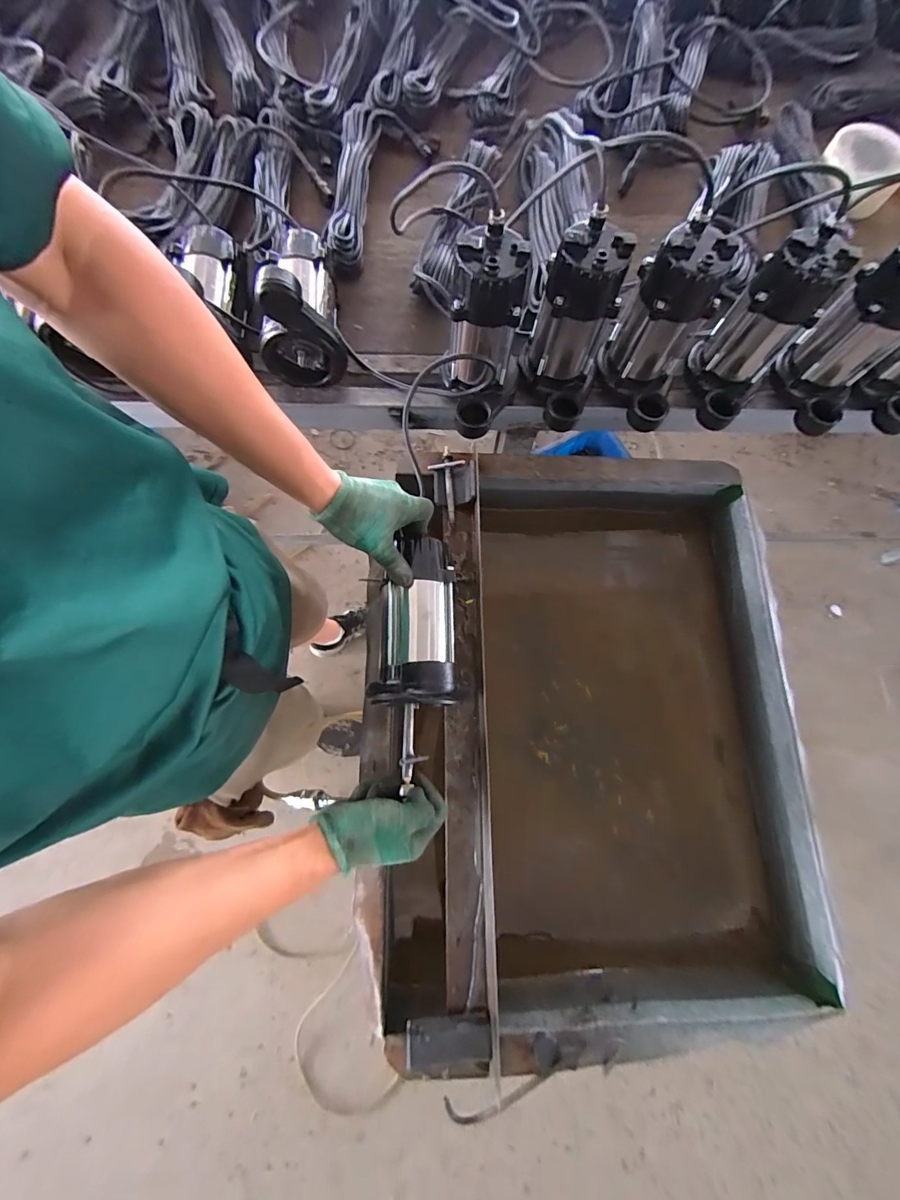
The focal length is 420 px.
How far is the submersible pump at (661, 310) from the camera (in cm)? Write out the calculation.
Endpoints: (727, 223), (629, 425)
Physical size: about 31.5 cm
Size in the image = sqrt((727 - 629)^2 + (425 - 223)^2) = 225 px
Depth = focal length * physical size / size in the image = 420 * 31.5 / 225 = 58.8 cm
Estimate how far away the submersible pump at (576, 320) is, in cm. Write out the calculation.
Endpoints: (614, 228), (544, 422)
Physical size: about 28.3 cm
Size in the image = sqrt((614 - 544)^2 + (422 - 228)^2) = 206 px
Depth = focal length * physical size / size in the image = 420 * 28.3 / 206 = 57.7 cm
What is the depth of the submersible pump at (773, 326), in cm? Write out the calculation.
Endpoints: (841, 228), (695, 412)
Physical size: about 32.5 cm
Size in the image = sqrt((841 - 695)^2 + (412 - 228)^2) = 235 px
Depth = focal length * physical size / size in the image = 420 * 32.5 / 235 = 58.1 cm
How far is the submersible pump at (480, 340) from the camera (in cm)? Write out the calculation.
Endpoints: (501, 214), (469, 438)
Physical size: about 30.6 cm
Size in the image = sqrt((501 - 469)^2 + (438 - 214)^2) = 226 px
Depth = focal length * physical size / size in the image = 420 * 30.6 / 226 = 56.9 cm
